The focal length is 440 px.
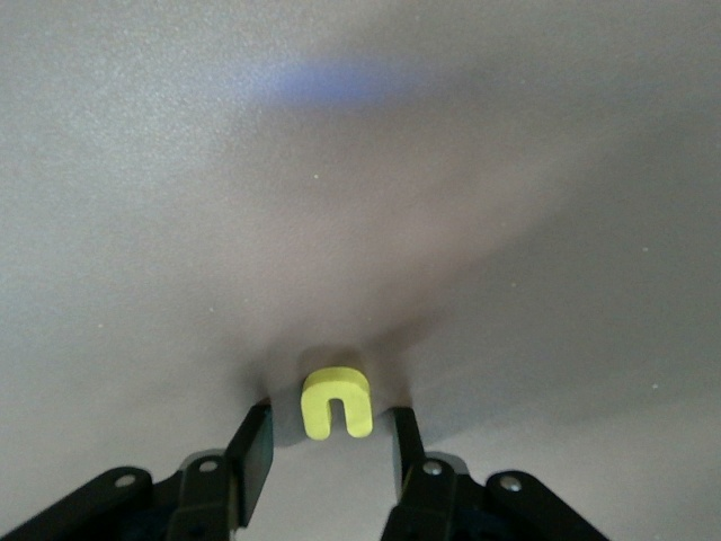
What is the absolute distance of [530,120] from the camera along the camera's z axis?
11.7 centimetres

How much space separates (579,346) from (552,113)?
0.247ft

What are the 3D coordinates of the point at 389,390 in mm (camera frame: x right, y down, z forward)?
(9, 41, 150)

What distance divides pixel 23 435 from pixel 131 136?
0.122 metres

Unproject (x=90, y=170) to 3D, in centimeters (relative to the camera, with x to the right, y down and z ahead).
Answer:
(-7.8, -2.9, 12.4)

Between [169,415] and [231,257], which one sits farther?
[169,415]

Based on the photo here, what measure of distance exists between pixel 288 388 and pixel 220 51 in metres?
0.105

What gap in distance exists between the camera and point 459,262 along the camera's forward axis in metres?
0.133

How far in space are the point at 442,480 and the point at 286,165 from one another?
94mm

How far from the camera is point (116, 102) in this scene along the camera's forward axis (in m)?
0.117

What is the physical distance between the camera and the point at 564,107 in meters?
0.116

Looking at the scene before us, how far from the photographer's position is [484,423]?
0.508 feet

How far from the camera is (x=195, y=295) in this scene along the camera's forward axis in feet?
0.452

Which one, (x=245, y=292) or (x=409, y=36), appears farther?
(x=245, y=292)

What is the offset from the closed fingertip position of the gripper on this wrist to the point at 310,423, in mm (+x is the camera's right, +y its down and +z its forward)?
(-6, -10, -22)

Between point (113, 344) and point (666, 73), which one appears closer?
point (666, 73)

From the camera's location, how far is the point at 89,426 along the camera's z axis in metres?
0.158

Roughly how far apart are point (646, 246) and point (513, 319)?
4.5 cm

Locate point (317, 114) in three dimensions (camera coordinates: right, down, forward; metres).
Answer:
(-0.012, -0.043, 0.117)

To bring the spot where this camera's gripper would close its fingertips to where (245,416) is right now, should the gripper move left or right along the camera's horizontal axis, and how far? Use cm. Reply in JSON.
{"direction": "left", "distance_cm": 3.1}

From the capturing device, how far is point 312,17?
10.9 centimetres

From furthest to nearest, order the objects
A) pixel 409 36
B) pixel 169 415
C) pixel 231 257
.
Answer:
pixel 169 415
pixel 231 257
pixel 409 36

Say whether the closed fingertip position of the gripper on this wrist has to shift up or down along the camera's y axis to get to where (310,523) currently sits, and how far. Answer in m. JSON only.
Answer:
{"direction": "down", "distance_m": 0.042}

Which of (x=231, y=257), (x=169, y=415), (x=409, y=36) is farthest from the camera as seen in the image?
(x=169, y=415)

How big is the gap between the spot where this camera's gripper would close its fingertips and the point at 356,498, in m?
0.030

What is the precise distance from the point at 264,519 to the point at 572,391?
0.129 meters

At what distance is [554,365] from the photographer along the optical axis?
146 mm
